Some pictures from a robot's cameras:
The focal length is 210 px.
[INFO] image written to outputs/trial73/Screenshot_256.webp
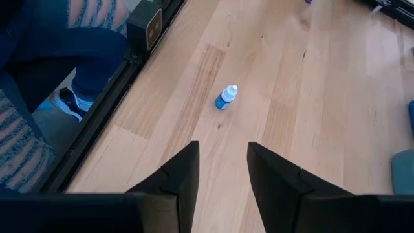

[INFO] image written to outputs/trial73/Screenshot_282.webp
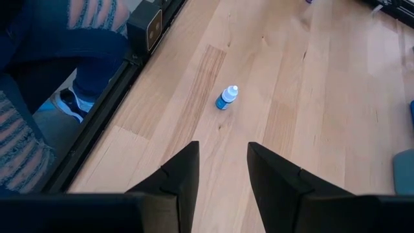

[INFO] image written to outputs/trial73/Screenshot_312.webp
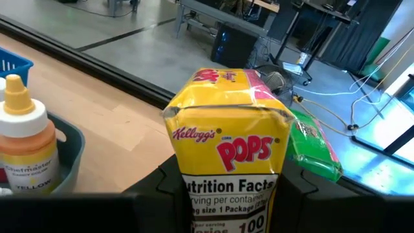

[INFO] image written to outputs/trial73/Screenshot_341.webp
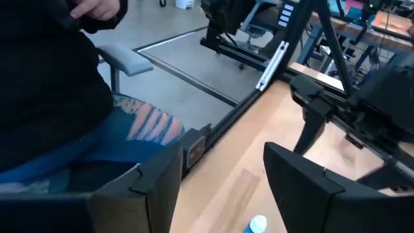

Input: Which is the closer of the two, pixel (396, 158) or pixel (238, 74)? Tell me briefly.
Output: Pixel (396, 158), I think.
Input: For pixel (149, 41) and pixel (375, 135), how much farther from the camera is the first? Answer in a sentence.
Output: It's 249.9 cm deeper.
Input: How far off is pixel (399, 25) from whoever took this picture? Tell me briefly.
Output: Roughly 170.2 cm from the viewpoint.
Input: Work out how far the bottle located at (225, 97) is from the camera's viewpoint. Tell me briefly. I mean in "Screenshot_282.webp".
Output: Maybe 27.0 cm.
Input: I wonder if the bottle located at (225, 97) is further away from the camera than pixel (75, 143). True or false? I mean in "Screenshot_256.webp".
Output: True
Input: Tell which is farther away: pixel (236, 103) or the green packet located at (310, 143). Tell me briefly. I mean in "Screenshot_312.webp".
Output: Looks like the green packet located at (310, 143).
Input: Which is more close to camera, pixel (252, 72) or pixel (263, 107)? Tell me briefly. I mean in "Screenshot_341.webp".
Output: Closer: pixel (263, 107)
